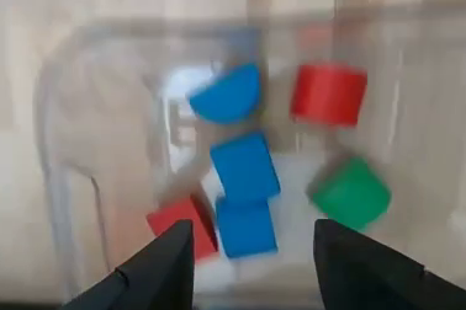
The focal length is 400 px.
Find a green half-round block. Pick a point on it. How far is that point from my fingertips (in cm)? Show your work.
Where the fingertips would meet: pixel (249, 243), depth ≈ 11.0 cm
Green half-round block: pixel (350, 197), depth ≈ 21.7 cm
Forward = object depth - fingertip depth = 21.7 - 11.0 = 10.7 cm
Right of the fingertips ≈ 6.5 cm
Down from the fingertips ≈ -0.6 cm
Straight-line distance = sqrt(forward^2 + right^2 + down^2) = sqrt(10.7^2 + 6.5^2 + (-0.6)^2) = 12.5 cm
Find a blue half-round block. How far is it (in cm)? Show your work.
Location: (224, 101)
Opposite edges: (200, 117), (259, 81)
Size in the image = sqrt((259 - 200)^2 + (117 - 81)^2) = 69 px
Actual size ≈ 3.4 cm
Depth = focal length * actual size / size in the image = 400 * 3.4 / 69 = 19.7 cm
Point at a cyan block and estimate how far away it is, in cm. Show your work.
Location: (241, 156)
Opposite edges: (235, 139), (256, 201)
Size in the image = sqrt((256 - 235)^2 + (201 - 139)^2) = 65 px
Actual size ≈ 3.6 cm
Depth = focal length * actual size / size in the image = 400 * 3.6 / 65 = 22.2 cm
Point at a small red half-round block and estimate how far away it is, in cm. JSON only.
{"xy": [186, 209], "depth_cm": 21.9}
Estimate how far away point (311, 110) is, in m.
0.207
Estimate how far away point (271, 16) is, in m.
0.220
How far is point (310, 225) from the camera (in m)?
0.246
